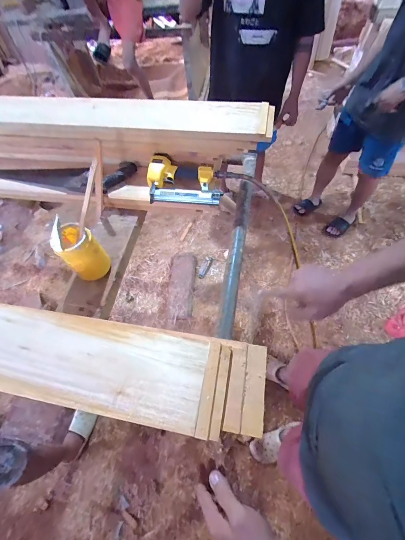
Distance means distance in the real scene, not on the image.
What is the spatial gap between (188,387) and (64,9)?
280.6 cm

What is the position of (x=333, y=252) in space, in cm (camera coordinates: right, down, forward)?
(83.8, -11.2, 163.8)

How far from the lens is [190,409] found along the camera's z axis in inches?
16.68

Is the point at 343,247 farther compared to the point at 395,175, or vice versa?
the point at 395,175

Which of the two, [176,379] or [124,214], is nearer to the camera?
[176,379]

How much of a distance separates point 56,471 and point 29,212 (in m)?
1.694

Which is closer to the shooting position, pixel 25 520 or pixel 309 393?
pixel 309 393

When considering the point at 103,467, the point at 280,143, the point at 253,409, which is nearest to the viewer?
the point at 253,409

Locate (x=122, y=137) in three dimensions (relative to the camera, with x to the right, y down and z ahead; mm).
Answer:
(-235, -390, 757)

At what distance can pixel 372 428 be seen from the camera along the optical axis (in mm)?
272

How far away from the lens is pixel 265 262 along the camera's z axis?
1665 mm

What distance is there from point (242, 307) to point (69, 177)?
1.070 metres

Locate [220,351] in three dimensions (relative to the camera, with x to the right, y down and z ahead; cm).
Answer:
(3.3, 14.8, 46.6)

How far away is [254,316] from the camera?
1.474 m

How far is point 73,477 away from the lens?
119.4 cm

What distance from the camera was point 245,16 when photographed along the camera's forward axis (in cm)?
99.5

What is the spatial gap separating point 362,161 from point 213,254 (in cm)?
92.9

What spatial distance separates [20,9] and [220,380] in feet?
9.438

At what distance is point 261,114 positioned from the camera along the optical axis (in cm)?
73.6

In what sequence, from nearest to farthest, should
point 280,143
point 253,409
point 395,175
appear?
point 253,409 → point 395,175 → point 280,143

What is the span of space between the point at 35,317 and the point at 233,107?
0.769m

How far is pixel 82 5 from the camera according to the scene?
180.5cm

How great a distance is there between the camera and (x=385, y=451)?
24.7 cm
